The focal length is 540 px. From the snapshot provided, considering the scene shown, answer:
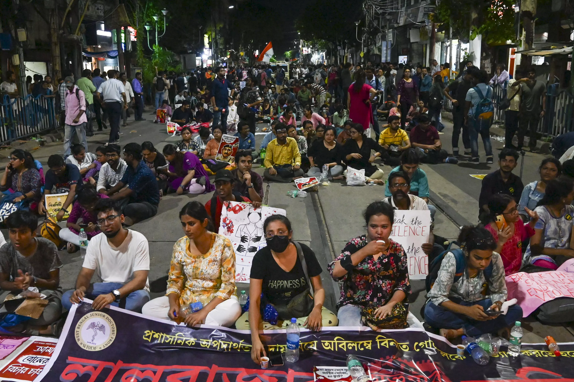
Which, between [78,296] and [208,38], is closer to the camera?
[78,296]

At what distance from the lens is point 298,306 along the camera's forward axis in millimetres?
4776

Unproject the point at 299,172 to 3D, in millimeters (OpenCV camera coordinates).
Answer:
(234, -360, 10758)

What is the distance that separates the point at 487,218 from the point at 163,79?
19.3m

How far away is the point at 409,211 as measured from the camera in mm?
6211

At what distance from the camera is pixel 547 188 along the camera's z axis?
599 cm

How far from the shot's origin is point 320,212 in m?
8.96

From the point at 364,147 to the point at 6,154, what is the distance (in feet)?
31.1

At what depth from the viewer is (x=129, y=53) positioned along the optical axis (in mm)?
35160

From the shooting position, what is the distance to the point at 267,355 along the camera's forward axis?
4.35m

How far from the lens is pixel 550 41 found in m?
24.3

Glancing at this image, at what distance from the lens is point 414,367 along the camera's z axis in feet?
13.9

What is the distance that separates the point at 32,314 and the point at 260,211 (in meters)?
2.75

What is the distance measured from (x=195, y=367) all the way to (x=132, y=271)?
1.44 metres

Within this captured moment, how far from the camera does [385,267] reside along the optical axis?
4650 millimetres

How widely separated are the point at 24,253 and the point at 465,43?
94.6 feet

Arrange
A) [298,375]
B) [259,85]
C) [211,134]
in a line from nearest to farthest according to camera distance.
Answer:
[298,375] → [211,134] → [259,85]

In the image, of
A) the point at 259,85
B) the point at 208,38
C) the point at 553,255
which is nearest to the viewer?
the point at 553,255

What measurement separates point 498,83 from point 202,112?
31.3 feet

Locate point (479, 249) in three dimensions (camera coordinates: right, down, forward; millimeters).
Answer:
(1592, 484, 4593)

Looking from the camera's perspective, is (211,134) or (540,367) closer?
(540,367)

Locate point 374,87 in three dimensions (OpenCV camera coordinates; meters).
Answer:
(3.49, -4.18, 22.01)

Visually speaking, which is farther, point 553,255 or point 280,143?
point 280,143
